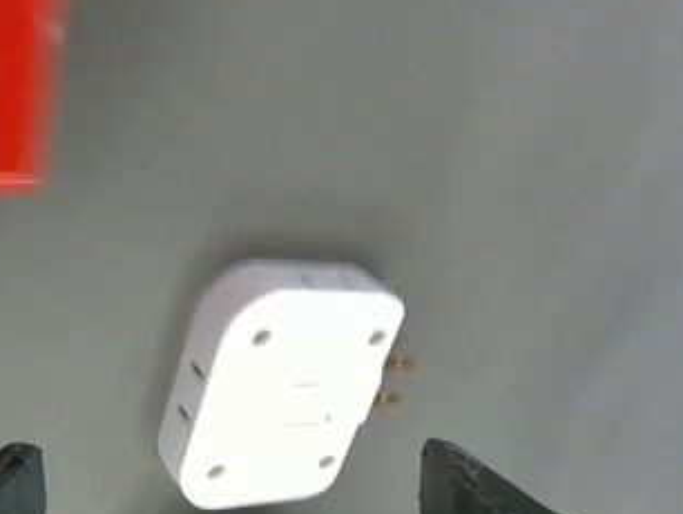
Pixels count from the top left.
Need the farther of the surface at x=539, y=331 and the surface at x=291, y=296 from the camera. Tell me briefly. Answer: the surface at x=539, y=331
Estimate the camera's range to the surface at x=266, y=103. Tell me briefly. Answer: The camera is 19.4 cm from the surface at x=266, y=103.
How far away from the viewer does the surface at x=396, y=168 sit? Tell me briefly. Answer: About 22.4 cm.
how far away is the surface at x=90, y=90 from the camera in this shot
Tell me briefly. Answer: Its depth is about 16.9 cm.
